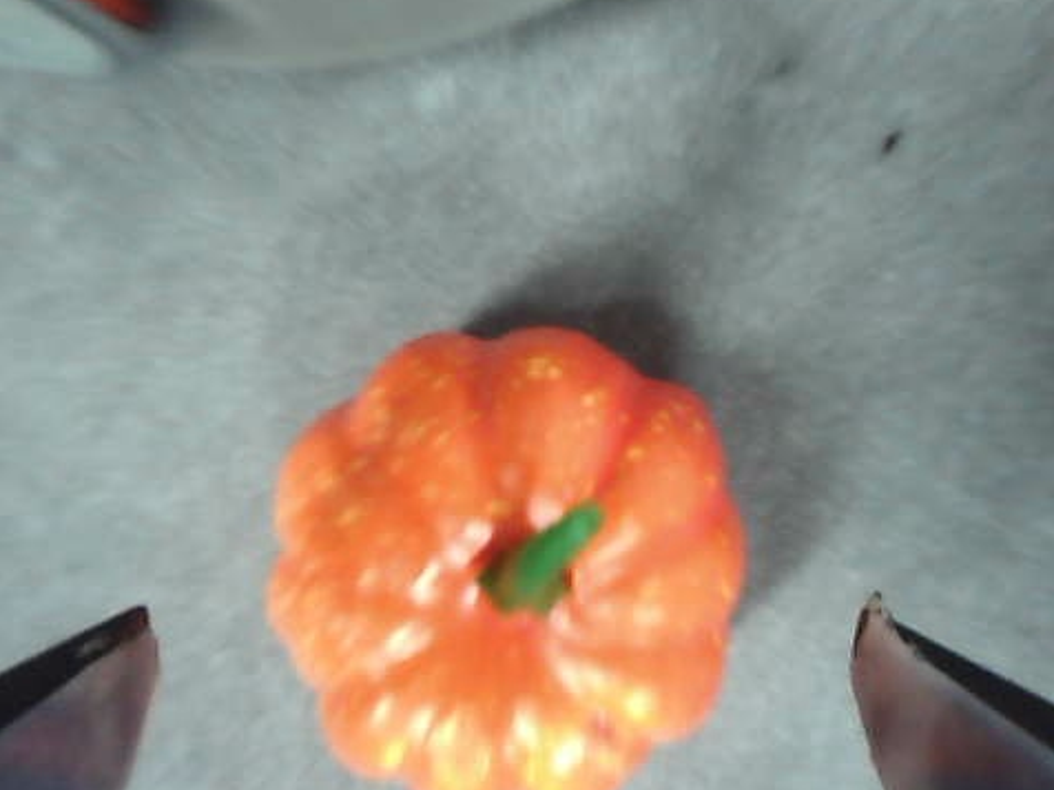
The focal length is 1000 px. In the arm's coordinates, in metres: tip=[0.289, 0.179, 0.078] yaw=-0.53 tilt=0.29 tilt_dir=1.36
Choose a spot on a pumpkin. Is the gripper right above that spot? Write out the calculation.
Pumpkin: pixel (508, 576)
Going straight down, the gripper lands at: (516, 607)
Gap right in the image ~ -0.002 m
Gap up in the image ~ 0.005 m
Image right, in the arm's axes = (cos(yaw), sin(yaw)) = (cos(-0.53), sin(-0.53)) = (0.863, -0.506)
Image up, in the arm's axes = (-sin(yaw), cos(yaw)) = (0.506, 0.863)
Move = gap right * image right + gap up * image up = -0.002 * (0.863, -0.506) + 0.005 * (0.506, 0.863) = (0.001, 0.005) m
Target = tip + move = (0.289, 0.179) + (0.001, 0.005) = (0.290, 0.184) m
Distance to move = sqrt(0.001**2 + 0.005**2) = 0.005 m
Lined up (within 0.02 m)? 0.005 < 0.02, so yes
